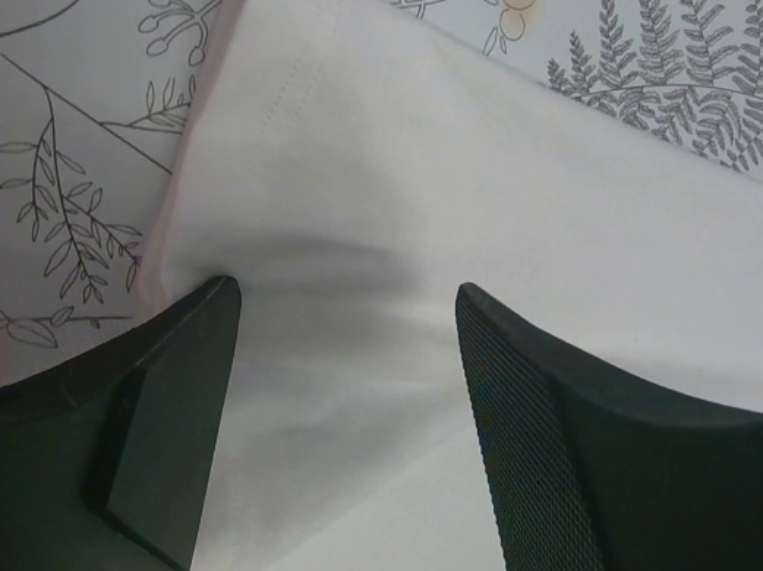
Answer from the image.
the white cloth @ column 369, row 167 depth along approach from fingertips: 3.2cm
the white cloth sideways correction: right by 0.7cm
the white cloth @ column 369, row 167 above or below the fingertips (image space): above
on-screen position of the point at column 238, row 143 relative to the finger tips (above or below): above
